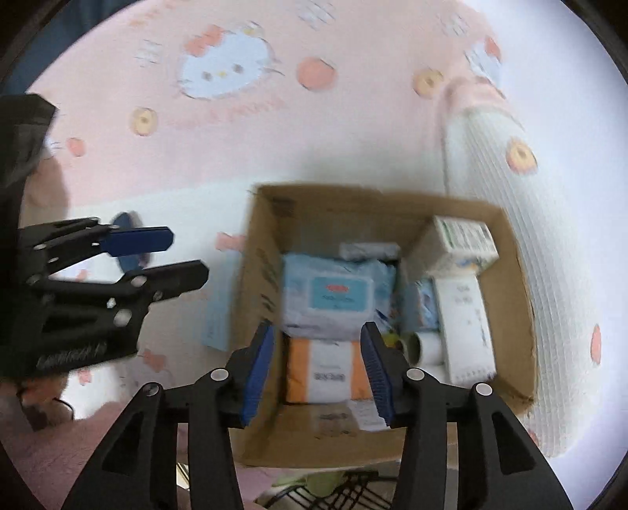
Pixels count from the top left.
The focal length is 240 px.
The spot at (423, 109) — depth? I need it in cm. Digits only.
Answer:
38.4
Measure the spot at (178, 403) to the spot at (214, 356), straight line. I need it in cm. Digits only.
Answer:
31.7
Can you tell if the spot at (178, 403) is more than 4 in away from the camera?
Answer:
No.
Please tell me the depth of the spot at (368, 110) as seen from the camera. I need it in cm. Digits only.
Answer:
40.9
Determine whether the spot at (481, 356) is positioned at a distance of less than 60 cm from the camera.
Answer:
Yes.
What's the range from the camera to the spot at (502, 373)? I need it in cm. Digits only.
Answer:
21.4
